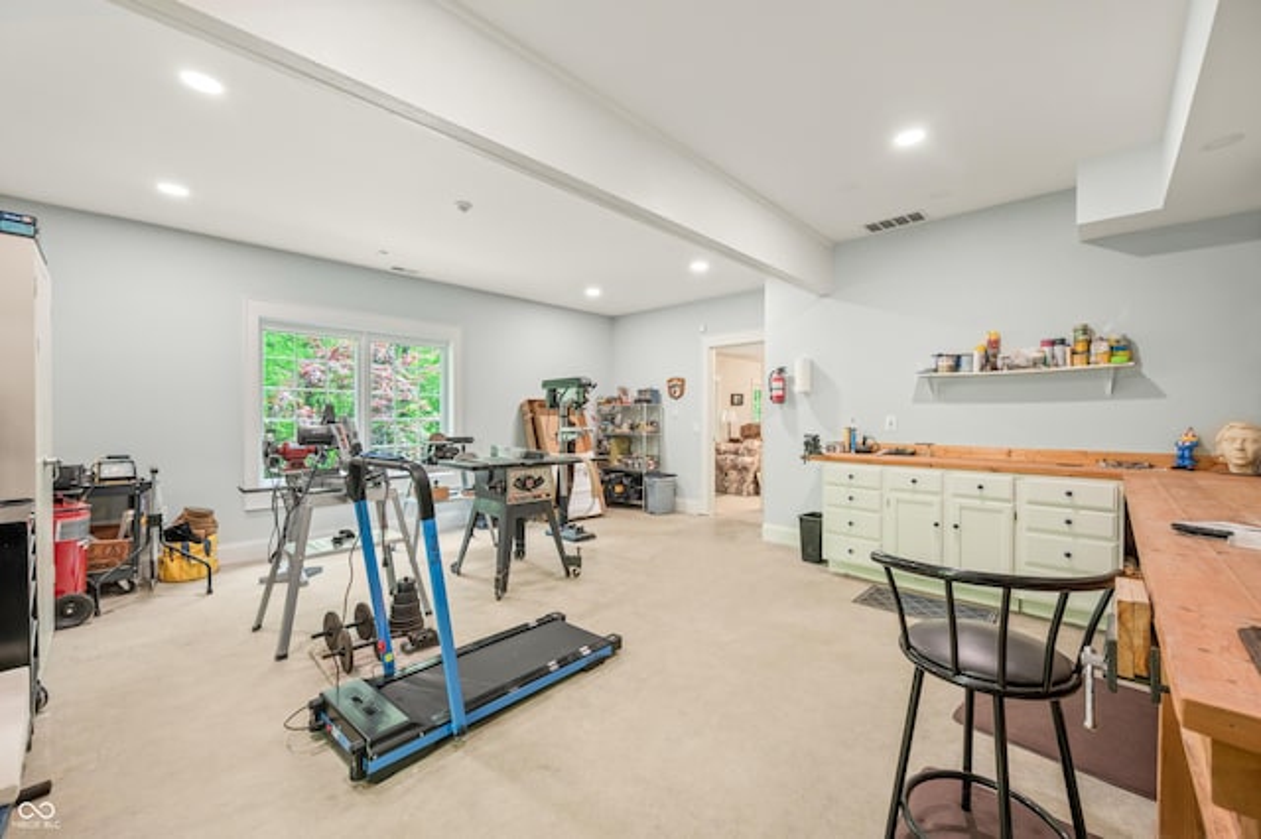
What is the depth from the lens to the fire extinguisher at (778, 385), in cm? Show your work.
Edges: (777, 367), (778, 404)
Actual size across the view ≈ 38.3 cm
Apparent size = √((778 − 777)² + (404 − 367)²) = 37 px
Focal length ≈ 530 px
Distance = focal length × actual size ÷ apparent size = 530 × 38.3 ÷ 37 = 548.6 cm
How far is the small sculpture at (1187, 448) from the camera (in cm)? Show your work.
Edges: (1189, 427), (1184, 469)
Actual size across the view ≈ 26.8 cm
Apparent size = √((1189 − 1184)² + (469 − 427)²) = 42 px
Distance = focal length × actual size ÷ apparent size = 530 × 26.8 ÷ 42 = 338.2 cm
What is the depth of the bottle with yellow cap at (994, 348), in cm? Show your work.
Edges: (993, 330), (991, 371)
Actual size across the view ≈ 31.2 cm
Apparent size = √((993 − 991)² + (371 − 330)²) = 41 px
Distance = focal length × actual size ÷ apparent size = 530 × 31.2 ÷ 41 = 403.3 cm
